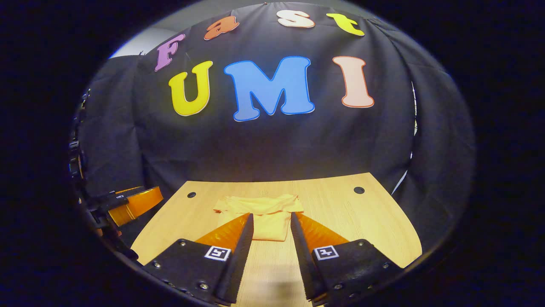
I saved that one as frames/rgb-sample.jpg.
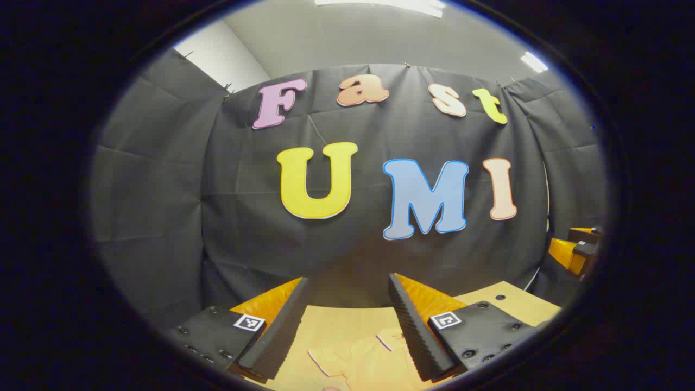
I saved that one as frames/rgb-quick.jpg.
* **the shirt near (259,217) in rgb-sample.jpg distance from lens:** 443 mm
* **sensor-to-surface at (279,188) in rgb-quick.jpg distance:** 667 mm
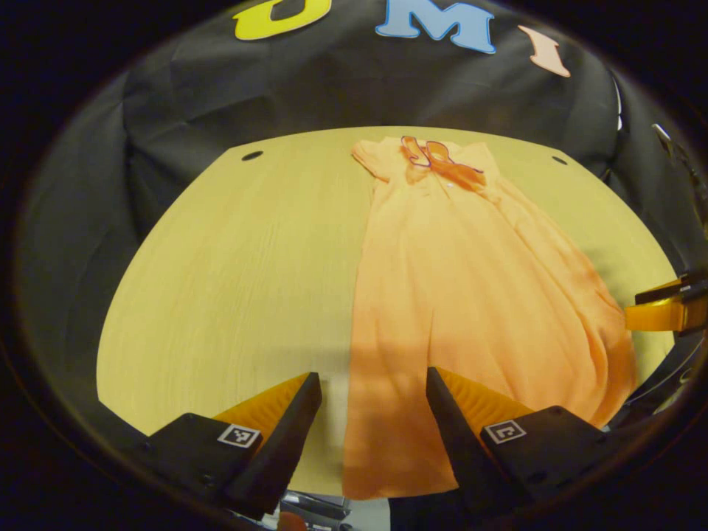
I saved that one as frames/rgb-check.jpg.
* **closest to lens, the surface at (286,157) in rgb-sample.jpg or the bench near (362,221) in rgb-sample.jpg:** the bench near (362,221) in rgb-sample.jpg
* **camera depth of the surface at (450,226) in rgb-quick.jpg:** 593 mm
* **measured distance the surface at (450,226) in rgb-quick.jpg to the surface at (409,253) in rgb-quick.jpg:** 207 mm
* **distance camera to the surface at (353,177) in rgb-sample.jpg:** 635 mm
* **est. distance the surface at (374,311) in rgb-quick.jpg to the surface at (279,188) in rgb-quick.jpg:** 701 mm
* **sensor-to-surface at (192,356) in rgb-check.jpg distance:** 173 mm
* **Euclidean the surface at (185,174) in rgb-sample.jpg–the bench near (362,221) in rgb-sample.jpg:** 925 mm
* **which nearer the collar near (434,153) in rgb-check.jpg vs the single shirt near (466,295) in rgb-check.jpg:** the single shirt
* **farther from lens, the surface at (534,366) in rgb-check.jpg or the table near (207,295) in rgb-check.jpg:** the table near (207,295) in rgb-check.jpg
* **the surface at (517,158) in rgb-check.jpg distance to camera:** 412 mm
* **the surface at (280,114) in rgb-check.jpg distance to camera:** 533 mm
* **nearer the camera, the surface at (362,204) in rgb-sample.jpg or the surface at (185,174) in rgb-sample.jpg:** the surface at (362,204) in rgb-sample.jpg
